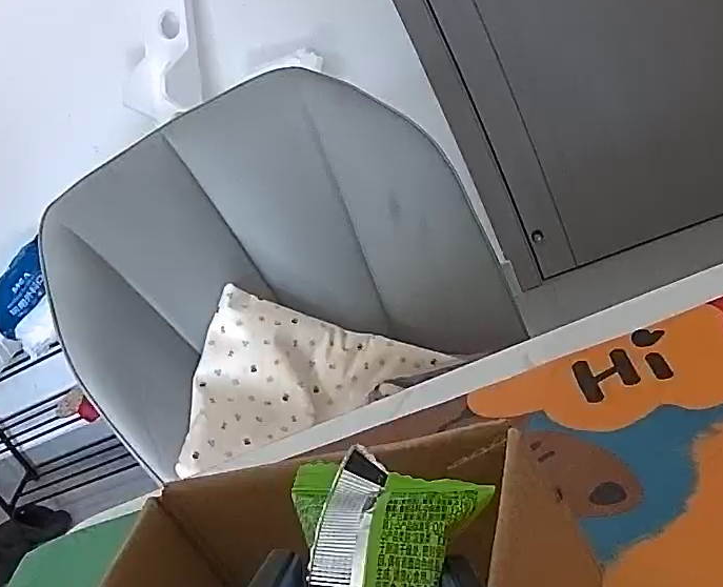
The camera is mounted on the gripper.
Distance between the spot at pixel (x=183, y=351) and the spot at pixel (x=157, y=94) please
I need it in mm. 1016 mm
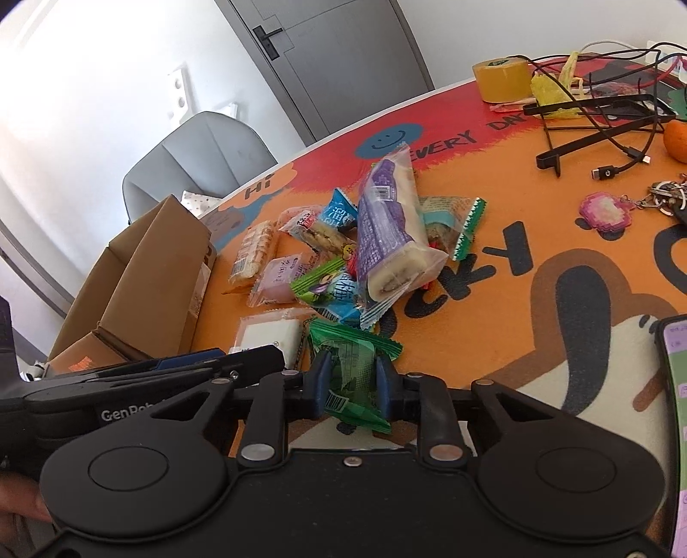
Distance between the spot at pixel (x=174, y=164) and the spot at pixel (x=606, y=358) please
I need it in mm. 1087 mm
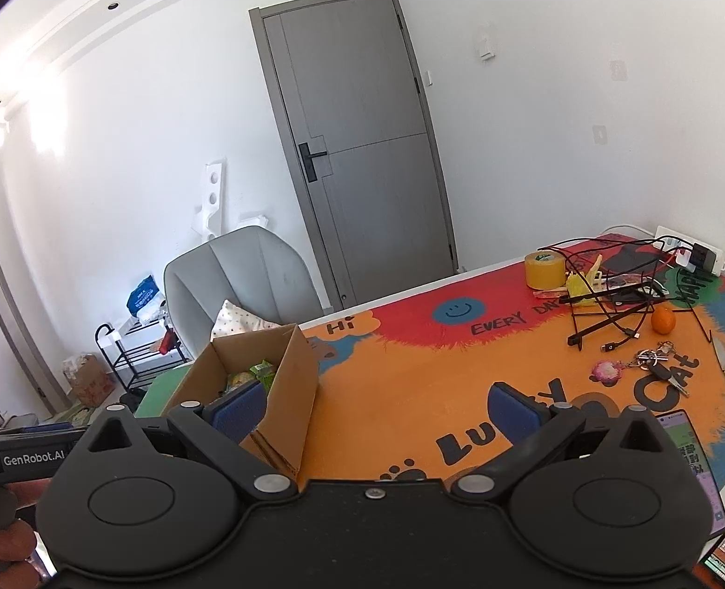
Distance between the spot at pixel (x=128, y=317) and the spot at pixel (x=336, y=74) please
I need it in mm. 2025 mm
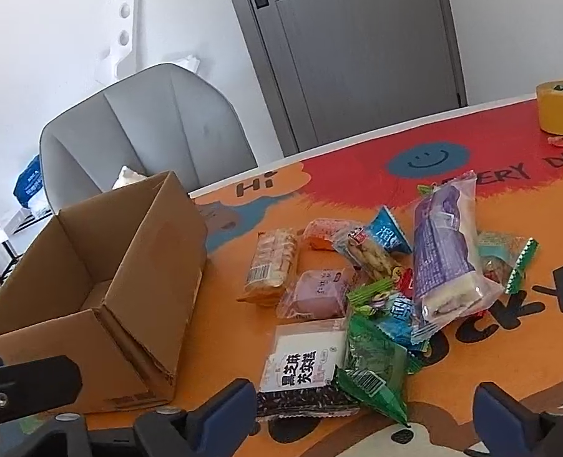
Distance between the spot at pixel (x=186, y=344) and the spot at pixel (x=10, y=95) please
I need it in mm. 2131 mm
